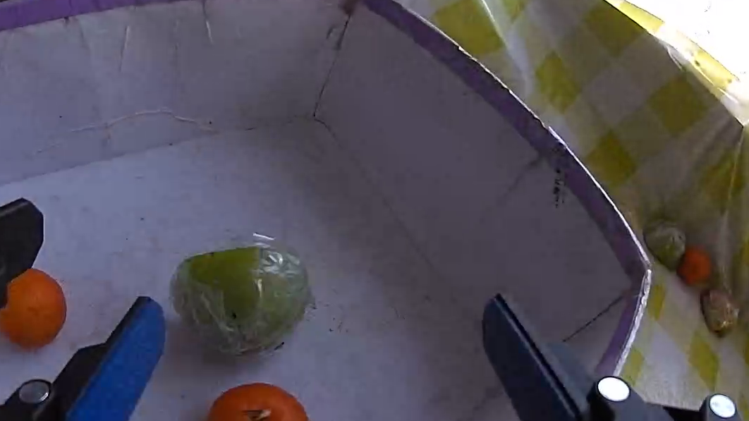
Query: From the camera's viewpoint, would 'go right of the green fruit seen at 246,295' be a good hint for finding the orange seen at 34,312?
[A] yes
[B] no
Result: B
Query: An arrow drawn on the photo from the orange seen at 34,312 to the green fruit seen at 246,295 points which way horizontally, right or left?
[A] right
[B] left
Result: A
